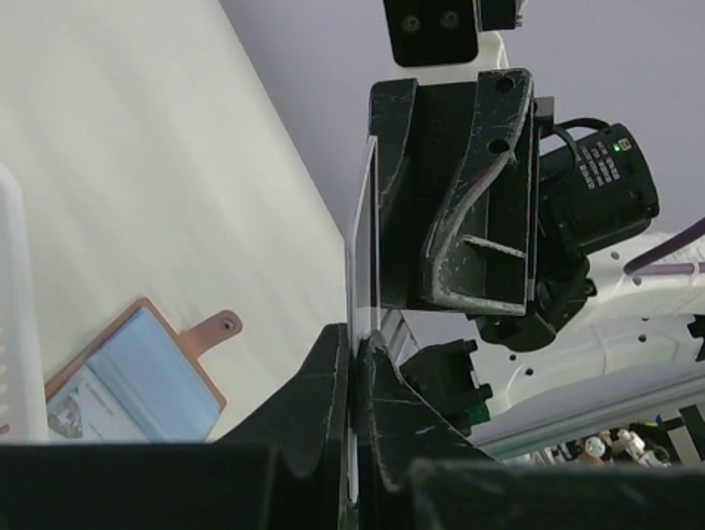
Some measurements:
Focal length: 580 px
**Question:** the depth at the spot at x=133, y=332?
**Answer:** About 379 mm

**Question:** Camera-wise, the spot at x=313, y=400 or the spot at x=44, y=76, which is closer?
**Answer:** The spot at x=313, y=400

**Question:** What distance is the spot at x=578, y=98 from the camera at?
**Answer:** About 736 mm

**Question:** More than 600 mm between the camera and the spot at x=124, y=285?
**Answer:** No

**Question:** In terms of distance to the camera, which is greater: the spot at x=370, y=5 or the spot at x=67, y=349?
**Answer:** The spot at x=370, y=5

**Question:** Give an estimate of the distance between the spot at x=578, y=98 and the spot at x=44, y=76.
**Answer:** About 610 mm

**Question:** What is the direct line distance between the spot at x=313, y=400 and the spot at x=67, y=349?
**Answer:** About 292 mm

